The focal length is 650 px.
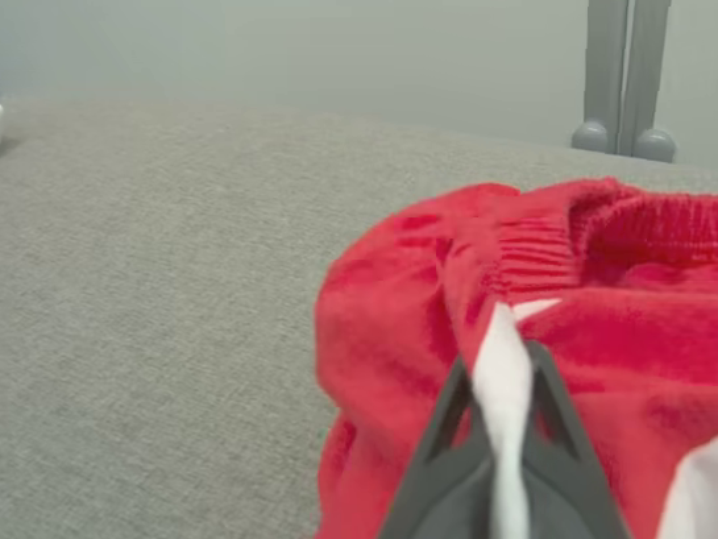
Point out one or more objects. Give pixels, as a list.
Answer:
- waistband [690,220]

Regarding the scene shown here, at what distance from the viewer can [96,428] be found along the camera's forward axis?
9.07 inches

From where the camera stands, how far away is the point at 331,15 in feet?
2.44

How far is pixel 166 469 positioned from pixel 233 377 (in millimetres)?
39

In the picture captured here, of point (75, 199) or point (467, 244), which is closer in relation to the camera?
point (467, 244)

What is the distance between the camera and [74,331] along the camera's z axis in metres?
0.28

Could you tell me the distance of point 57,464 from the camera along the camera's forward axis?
22.2 cm

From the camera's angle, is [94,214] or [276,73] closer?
[94,214]

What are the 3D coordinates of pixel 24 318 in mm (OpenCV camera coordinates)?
(-134, 21, 289)

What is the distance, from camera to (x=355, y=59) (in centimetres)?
75.8

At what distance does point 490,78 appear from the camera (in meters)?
0.68

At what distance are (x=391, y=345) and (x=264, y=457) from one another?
0.10 m

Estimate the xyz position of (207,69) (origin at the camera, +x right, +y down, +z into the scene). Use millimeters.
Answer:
(-186, -252, 885)

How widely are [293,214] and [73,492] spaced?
0.513ft

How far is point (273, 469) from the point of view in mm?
202

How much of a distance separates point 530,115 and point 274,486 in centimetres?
57.5

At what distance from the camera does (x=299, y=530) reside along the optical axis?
184 millimetres

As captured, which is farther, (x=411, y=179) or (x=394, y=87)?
(x=394, y=87)
